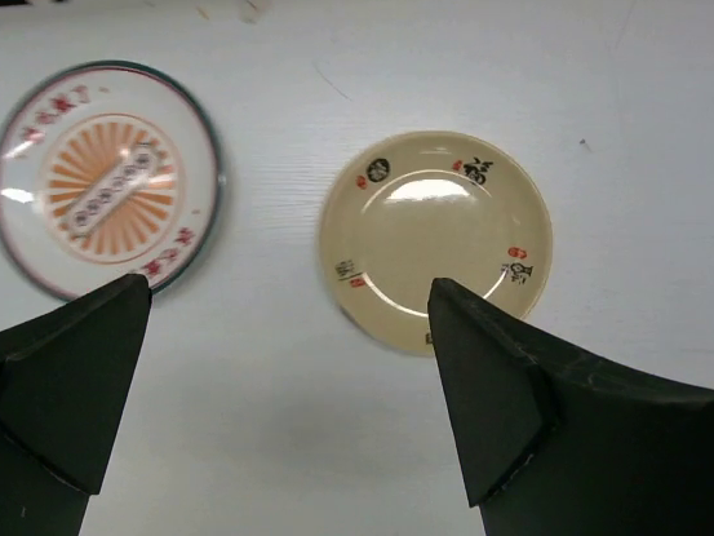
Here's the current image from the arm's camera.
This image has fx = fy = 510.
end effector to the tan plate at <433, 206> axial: 16.7 cm
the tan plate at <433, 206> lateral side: right
